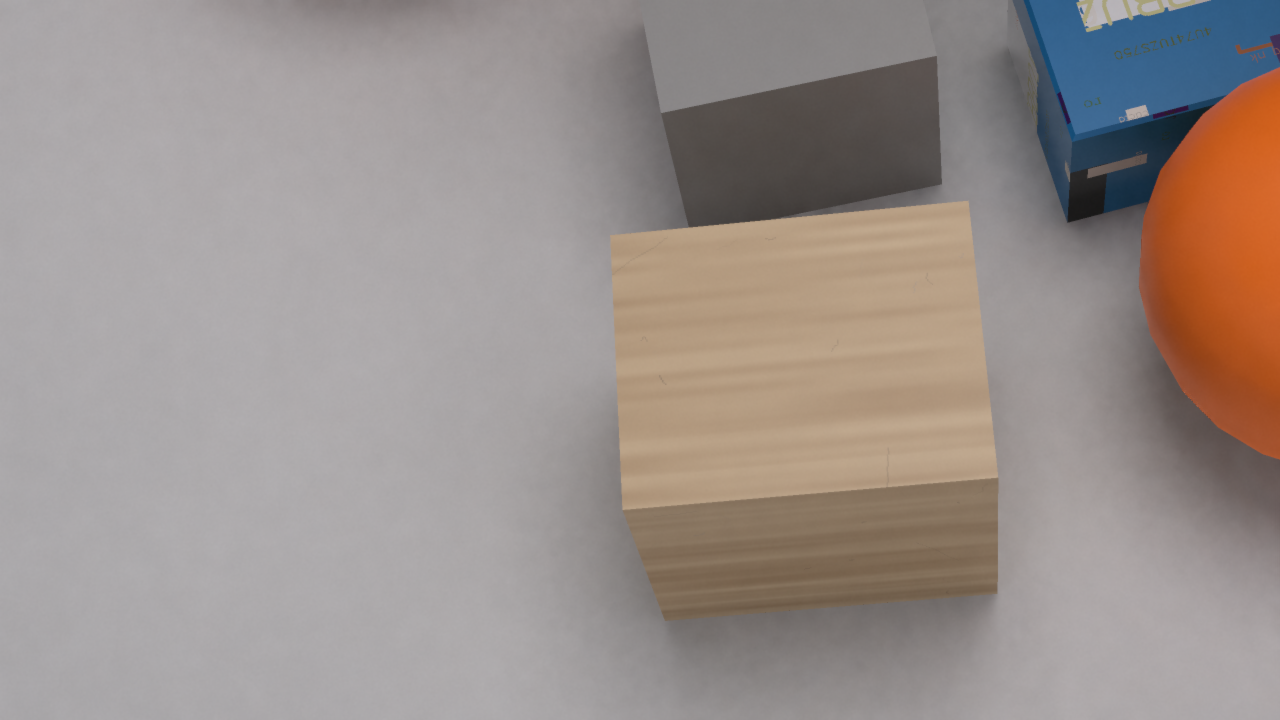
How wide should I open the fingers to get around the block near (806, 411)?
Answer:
5.8 cm
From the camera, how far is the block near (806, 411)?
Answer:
40.4 cm
